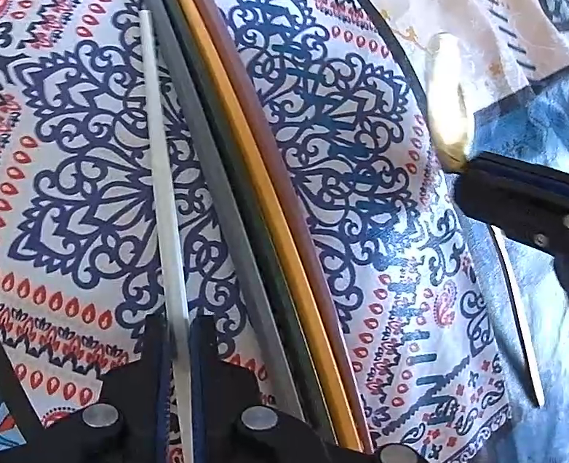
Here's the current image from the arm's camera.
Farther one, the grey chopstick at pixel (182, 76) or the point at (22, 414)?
the grey chopstick at pixel (182, 76)
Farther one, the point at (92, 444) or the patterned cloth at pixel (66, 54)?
the patterned cloth at pixel (66, 54)
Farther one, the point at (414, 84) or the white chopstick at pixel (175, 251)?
the point at (414, 84)
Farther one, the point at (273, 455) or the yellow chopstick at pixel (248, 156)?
the yellow chopstick at pixel (248, 156)
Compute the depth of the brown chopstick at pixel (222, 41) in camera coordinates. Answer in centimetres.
13.9 centimetres
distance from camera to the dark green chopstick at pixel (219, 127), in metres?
0.135 metres
